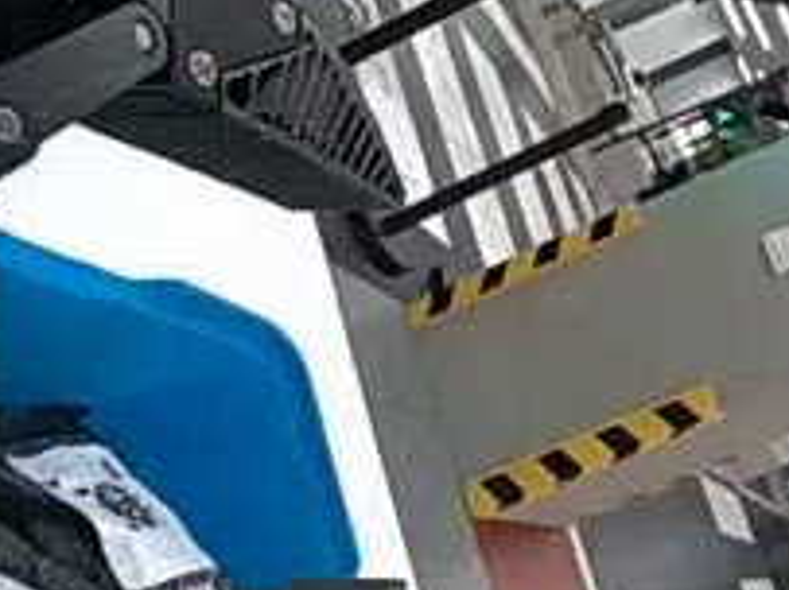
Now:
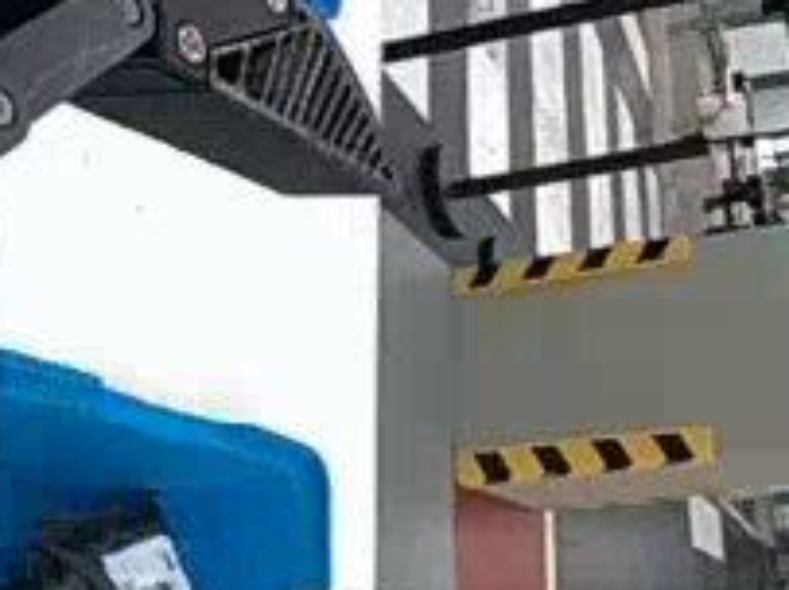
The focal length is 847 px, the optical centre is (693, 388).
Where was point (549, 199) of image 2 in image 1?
[482, 215]
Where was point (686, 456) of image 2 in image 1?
[692, 420]
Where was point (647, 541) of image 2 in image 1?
[674, 538]
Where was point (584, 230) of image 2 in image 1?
[528, 245]
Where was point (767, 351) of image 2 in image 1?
[744, 294]
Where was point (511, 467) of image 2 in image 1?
[521, 485]
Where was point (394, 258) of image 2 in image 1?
[343, 302]
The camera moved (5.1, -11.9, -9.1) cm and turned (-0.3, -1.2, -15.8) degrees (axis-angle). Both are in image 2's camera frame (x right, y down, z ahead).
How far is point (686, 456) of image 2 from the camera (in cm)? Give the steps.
In image 1: (692, 420)
Lens distortion: small
Corrected for the turn = (692, 420) rotated by (0.3, 1.2, 15.8) degrees = (701, 417)
Parallax in y = 417 - 456 = -39 px
Pixels from centre = 417 - 388 = 29 px
Depth = (focal length · move down - pixels from centre · move ahead) / parallax = (847 · (-11.9) - 29 · (-9.1)) / (-39) = (-10079.3 - (-263.9)) / (-39) = -9815.4 / (-39) = 251.7 cm
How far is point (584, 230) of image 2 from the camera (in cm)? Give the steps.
In image 1: (528, 245)
Lens distortion: small
Corrected for the turn = (528, 245) rotated by (0.3, 1.2, 15.8) degrees = (592, 204)
Parallax in y = 204 - 230 = -26 px
Pixels from centre = 204 - 388 = -184 px
Depth = (focal length · move down - pixels from centre · move ahead) / parallax = (847 · (-11.9) - (-184) · (-9.1)) / (-26) = (-10079.3 - 1674.4) / (-26) = -11753.7 / (-26) = 452.1 cm
